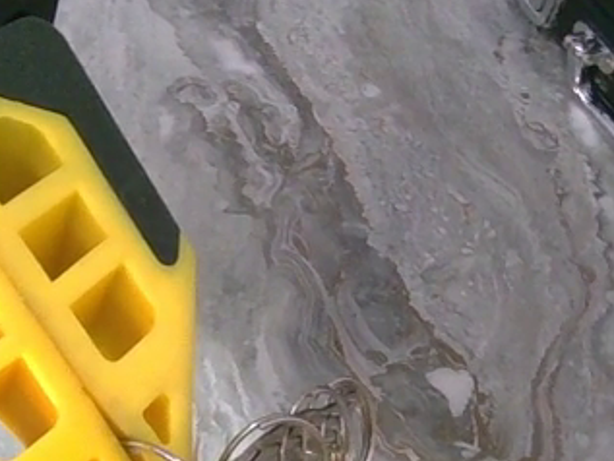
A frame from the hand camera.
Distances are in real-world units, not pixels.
The straight-line distance between pixel x=520, y=186 and pixel x=580, y=307 is 7 centimeters.
Pixel x=520, y=186 appears at a camera distance of 40 centimeters.
The real-world distance between pixel x=347, y=237 and pixel x=272, y=403 is approximately 9 centimeters.
Between pixel x=24, y=262 and pixel x=347, y=237, the greater distance from the camera belongs to pixel x=347, y=237.
From where the picture was taken, pixel x=272, y=403 is about 32 centimeters away.
